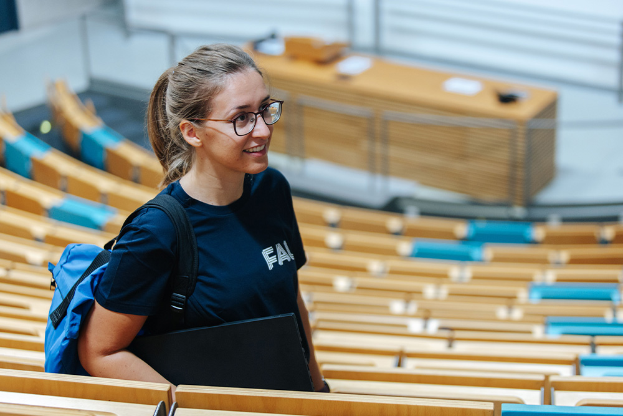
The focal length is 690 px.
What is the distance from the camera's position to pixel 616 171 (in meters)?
7.38

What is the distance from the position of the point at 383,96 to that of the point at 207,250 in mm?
6241

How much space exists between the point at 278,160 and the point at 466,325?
4.95m

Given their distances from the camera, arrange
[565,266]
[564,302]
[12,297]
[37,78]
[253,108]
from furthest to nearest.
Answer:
1. [37,78]
2. [565,266]
3. [564,302]
4. [12,297]
5. [253,108]

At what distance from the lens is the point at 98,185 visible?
17.6 feet

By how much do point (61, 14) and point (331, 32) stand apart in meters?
5.00

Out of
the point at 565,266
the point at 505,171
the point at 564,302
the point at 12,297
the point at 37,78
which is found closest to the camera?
the point at 12,297

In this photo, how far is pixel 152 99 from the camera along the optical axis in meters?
1.74

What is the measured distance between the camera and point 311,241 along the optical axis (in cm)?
522

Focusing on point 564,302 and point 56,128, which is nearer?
point 564,302

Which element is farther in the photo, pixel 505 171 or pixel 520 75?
pixel 520 75

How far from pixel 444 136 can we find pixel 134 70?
4.32m

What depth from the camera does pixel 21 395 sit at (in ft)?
4.72

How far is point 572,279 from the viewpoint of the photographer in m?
4.53

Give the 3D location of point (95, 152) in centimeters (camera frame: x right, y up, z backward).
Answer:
(-211, 54, -675)

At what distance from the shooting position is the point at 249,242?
5.49 ft

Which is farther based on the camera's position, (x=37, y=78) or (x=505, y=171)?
(x=37, y=78)

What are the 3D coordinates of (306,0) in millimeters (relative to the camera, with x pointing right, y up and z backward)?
(-92, 3605, -12070)

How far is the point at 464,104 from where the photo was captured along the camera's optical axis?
23.5 ft

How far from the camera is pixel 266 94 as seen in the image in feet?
5.39

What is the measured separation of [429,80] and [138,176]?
137 inches

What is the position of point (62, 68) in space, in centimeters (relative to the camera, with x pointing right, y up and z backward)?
(-351, 197, -977)

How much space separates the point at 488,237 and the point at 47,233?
346 cm
